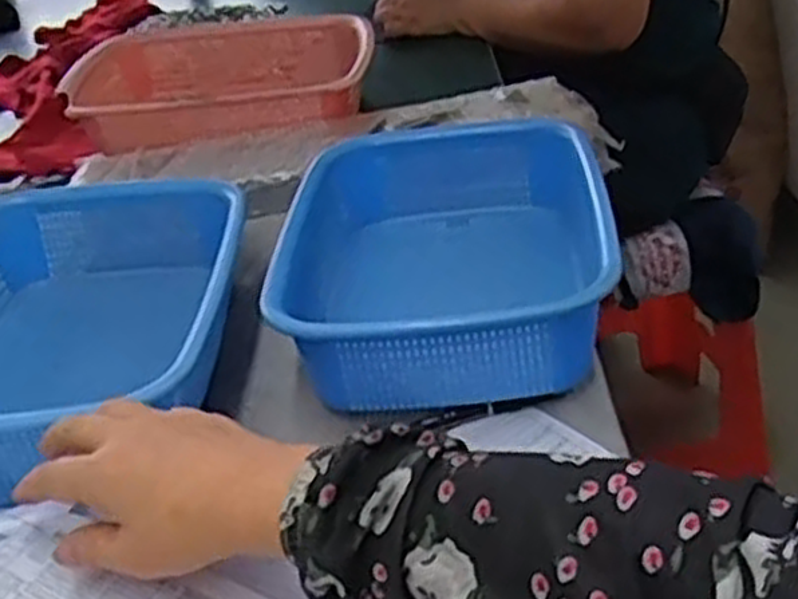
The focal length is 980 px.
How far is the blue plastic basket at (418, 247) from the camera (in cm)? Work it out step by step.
Edges: (266, 268), (620, 268)
Physical span ~ 23.8 cm
Span in pixels = 620 - 266 = 354 px
Depth = focal length * physical span / span in pixels = 980 * 23.8 / 354 = 65.9 cm
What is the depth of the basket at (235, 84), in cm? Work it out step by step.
Edges: (57, 90), (375, 44)
Physical span ~ 32.4 cm
Span in pixels = sqrt((375 - 57)**2 + (90 - 44)**2) = 321 px
Depth = focal length * physical span / span in pixels = 980 * 32.4 / 321 = 98.9 cm
